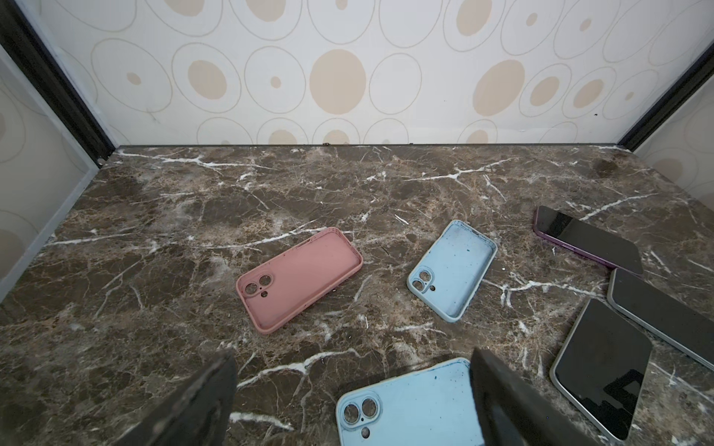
Give the lateral move that would center the gripper on the pink case located at 299,278. A rough figure will do. Answer: Left: 6 centimetres.
Does the light blue case located at 452,270 sit on the left-hand side of the gripper in this picture? Answer: No.
How far forward must the end effector still travel before its fingertips draw level with the pink case located at 299,278? A rough figure will do. Answer: Approximately 19 centimetres.
How far does the hand need to go straight ahead to be even with the light blue case located at 452,270? A rough figure will do. Answer: Approximately 22 centimetres.
